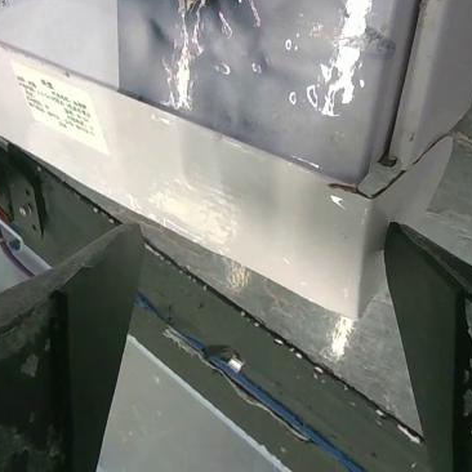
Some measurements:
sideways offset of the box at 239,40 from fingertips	0.006 m left
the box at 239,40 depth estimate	0.134 m
